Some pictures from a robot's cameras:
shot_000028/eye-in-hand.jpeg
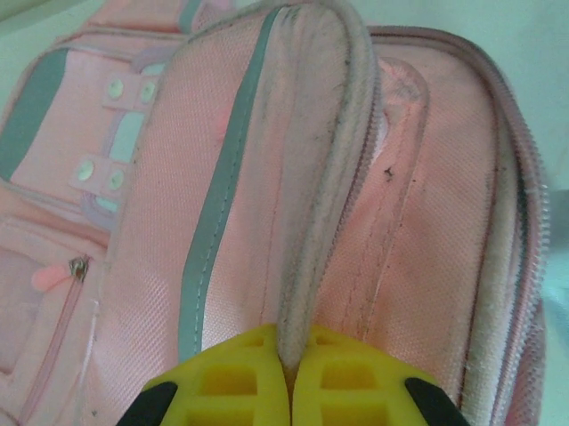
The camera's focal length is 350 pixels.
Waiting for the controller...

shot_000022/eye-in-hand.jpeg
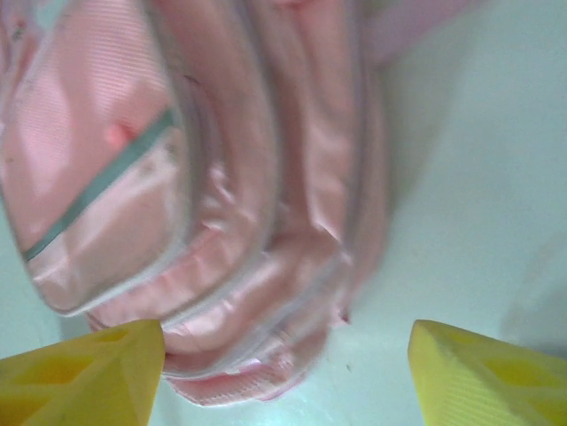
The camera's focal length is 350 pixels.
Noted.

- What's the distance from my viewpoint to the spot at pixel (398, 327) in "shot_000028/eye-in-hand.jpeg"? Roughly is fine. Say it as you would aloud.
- Nine centimetres
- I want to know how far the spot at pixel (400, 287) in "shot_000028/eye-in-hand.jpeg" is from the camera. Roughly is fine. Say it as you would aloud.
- Ten centimetres
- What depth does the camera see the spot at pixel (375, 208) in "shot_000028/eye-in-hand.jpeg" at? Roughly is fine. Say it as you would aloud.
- Ten centimetres
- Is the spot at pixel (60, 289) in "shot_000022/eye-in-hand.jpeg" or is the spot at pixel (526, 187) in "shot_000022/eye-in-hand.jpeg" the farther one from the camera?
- The spot at pixel (60, 289) in "shot_000022/eye-in-hand.jpeg"
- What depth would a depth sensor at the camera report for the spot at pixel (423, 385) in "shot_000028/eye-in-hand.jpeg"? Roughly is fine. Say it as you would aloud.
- Six centimetres
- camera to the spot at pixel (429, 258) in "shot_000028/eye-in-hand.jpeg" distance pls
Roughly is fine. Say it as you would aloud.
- Nine centimetres
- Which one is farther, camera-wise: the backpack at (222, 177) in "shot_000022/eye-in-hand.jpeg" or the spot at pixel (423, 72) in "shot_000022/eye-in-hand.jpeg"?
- The spot at pixel (423, 72) in "shot_000022/eye-in-hand.jpeg"
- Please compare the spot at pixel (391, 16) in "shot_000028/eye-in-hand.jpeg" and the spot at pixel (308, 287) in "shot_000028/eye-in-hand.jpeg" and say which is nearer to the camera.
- The spot at pixel (308, 287) in "shot_000028/eye-in-hand.jpeg"
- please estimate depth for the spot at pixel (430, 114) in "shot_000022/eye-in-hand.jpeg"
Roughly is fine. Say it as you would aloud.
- Twenty-one centimetres
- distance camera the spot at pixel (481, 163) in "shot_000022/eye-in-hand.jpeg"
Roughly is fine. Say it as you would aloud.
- Twenty centimetres
